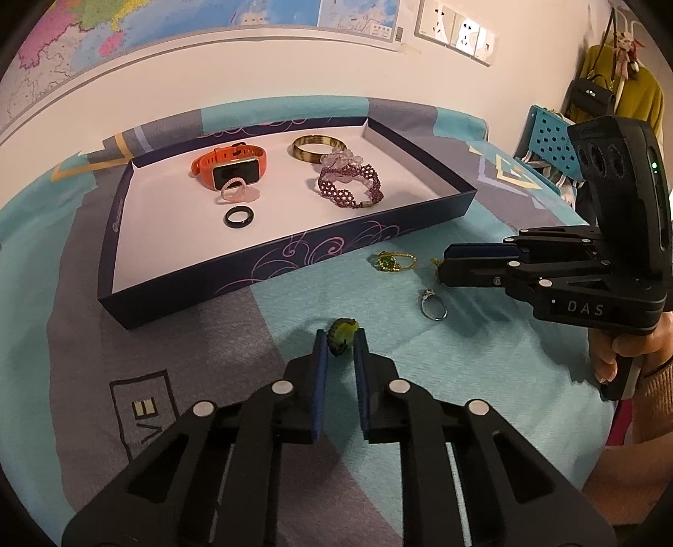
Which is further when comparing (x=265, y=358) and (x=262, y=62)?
(x=262, y=62)

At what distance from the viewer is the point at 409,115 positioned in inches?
15.68

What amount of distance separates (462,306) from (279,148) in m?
0.243

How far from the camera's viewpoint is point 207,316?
131mm

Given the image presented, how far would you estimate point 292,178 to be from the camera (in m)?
0.226

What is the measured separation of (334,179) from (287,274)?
11.3 centimetres

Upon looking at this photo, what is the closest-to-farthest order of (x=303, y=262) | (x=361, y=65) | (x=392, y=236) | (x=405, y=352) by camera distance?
(x=405, y=352) < (x=303, y=262) < (x=392, y=236) < (x=361, y=65)

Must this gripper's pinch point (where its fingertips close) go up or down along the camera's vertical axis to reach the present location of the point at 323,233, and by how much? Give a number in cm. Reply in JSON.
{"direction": "up", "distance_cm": 5.6}

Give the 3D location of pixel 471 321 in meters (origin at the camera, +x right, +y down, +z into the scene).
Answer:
(0.087, 0.033, 0.152)

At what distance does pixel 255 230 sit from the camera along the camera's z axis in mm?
176

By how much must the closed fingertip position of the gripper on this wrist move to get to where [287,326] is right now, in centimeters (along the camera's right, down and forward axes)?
(-2.7, -0.5, 0.5)

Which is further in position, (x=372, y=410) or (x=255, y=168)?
(x=255, y=168)

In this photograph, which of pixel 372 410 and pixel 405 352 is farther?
pixel 405 352

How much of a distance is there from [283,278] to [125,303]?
0.096 metres

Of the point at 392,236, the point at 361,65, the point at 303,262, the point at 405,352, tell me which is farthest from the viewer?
the point at 361,65

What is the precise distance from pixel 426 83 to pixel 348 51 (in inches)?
7.10

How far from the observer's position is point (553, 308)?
0.301 ft

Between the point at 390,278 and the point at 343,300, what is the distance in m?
0.037

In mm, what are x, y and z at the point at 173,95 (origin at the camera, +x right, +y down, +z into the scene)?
(-209, -223, 222)

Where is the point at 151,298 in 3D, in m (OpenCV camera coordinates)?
(-0.099, 0.014, 0.110)

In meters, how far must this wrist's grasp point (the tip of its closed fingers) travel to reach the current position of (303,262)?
0.053

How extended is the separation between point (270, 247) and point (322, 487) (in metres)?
0.121

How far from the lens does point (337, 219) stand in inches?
7.71

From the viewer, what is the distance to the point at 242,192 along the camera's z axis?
0.623 ft

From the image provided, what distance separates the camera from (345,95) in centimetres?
34.1

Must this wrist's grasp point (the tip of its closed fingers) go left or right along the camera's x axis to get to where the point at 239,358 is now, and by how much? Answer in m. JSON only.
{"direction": "left", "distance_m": 0.050}

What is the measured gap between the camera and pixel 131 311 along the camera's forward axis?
107 millimetres
